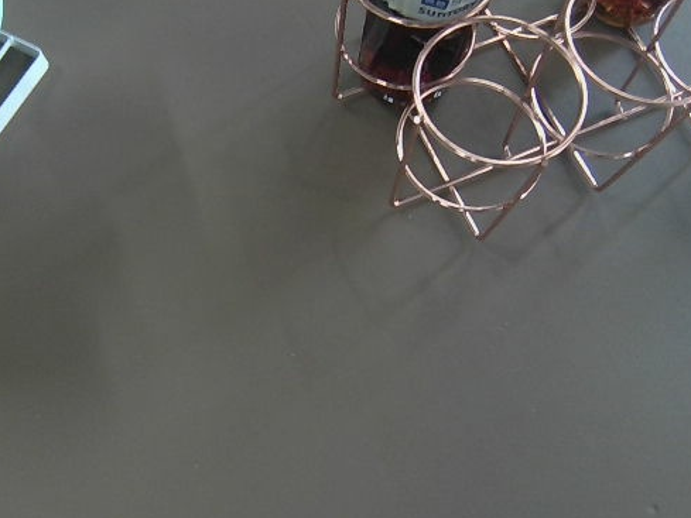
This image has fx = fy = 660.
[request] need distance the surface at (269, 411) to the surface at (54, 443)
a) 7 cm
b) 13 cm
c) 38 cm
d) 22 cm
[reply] b)
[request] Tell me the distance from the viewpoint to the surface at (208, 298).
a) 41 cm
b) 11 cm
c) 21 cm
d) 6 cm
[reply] a)
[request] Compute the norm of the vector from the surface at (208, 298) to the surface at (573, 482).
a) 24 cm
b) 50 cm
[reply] a)
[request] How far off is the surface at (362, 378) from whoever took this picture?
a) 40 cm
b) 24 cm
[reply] a)
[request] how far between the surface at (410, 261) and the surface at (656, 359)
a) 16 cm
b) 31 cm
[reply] a)
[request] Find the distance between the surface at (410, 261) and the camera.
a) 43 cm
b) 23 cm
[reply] a)
